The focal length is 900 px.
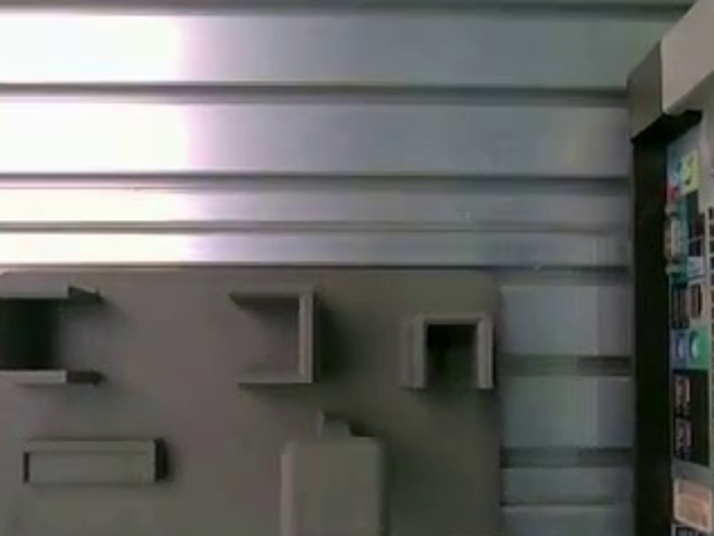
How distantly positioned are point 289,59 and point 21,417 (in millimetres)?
193

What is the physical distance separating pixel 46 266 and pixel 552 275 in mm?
222

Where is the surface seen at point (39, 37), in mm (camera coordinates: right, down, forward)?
(-140, -102, 401)

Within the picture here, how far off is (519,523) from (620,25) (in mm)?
225

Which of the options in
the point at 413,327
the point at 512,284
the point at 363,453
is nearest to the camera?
the point at 363,453

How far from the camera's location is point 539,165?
398 mm

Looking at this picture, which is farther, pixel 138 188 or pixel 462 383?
pixel 138 188

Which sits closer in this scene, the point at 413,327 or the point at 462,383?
the point at 413,327

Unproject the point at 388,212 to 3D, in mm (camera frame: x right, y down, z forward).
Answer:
(14, -24, 395)

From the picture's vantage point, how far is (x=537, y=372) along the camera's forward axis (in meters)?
0.388

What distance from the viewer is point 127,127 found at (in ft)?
1.303

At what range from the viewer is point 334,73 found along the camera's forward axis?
40.1cm

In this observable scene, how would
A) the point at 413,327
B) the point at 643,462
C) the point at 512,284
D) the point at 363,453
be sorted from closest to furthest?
1. the point at 363,453
2. the point at 413,327
3. the point at 643,462
4. the point at 512,284

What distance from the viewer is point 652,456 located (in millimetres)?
367

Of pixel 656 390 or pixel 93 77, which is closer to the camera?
pixel 656 390

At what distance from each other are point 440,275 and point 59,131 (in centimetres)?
17.8

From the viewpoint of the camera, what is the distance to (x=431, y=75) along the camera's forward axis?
1.317 feet

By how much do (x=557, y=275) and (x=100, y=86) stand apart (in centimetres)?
21.8

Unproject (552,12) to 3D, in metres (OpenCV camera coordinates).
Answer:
(0.088, -0.114, 0.406)

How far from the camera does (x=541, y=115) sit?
0.400 meters

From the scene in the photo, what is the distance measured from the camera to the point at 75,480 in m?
0.363

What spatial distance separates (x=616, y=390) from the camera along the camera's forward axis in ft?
1.270

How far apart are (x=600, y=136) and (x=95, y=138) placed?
0.730 feet
